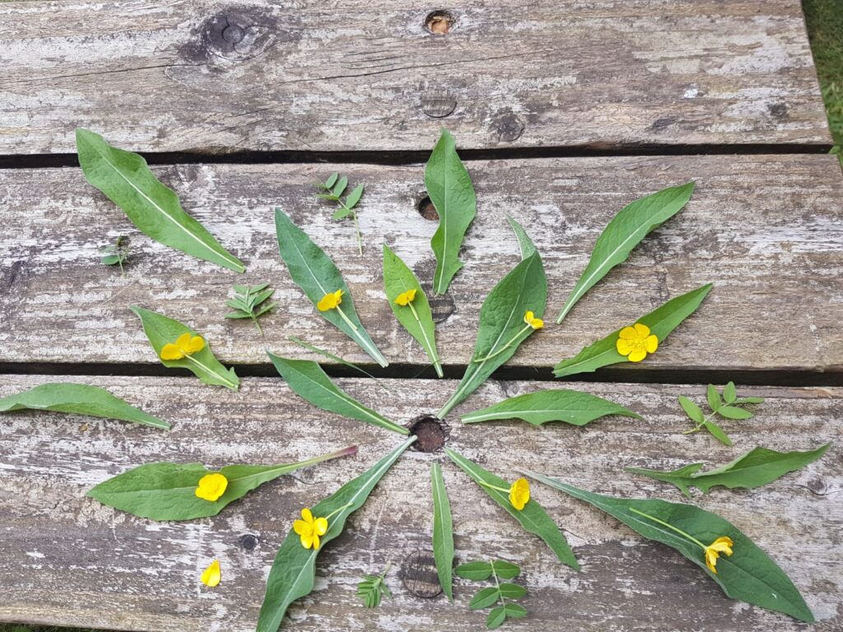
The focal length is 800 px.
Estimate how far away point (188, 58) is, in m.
0.598
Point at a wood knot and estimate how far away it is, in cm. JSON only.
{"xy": [421, 574], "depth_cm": 49.0}
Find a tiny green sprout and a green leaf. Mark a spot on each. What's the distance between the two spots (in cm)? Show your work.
Tiny green sprout: pixel (717, 409), depth ≈ 50.1 cm
Green leaf: pixel (706, 529), depth ≈ 47.3 cm
Gap in the image plane ≈ 7.0 cm
Depth gap = 50.1 - 47.3 = 2.8 cm
Straight-line distance = sqrt(gap in the image plane^2 + depth gap^2) = sqrt(7.0^2 + 2.8^2) = 7.5 cm
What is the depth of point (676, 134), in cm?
55.9
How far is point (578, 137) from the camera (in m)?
0.563
